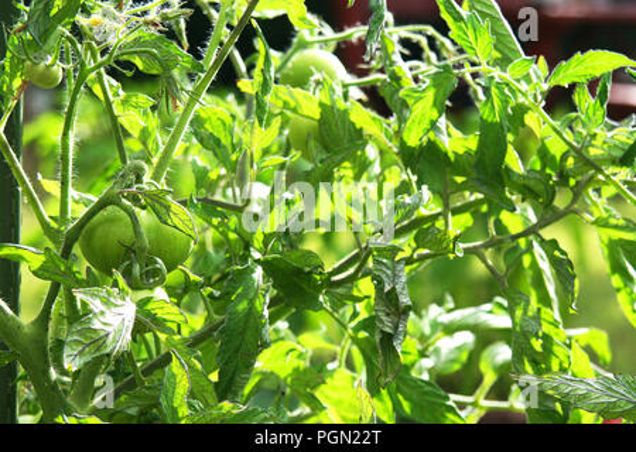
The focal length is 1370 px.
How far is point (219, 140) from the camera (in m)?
0.756
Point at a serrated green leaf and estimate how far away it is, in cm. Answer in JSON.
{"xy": [389, 310], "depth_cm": 65.2}
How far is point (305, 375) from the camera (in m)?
0.829
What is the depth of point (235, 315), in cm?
67.2
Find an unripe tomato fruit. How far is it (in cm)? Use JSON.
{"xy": [122, 236], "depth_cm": 65.4}
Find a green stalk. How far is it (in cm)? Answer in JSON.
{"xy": [68, 149], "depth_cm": 69.8}
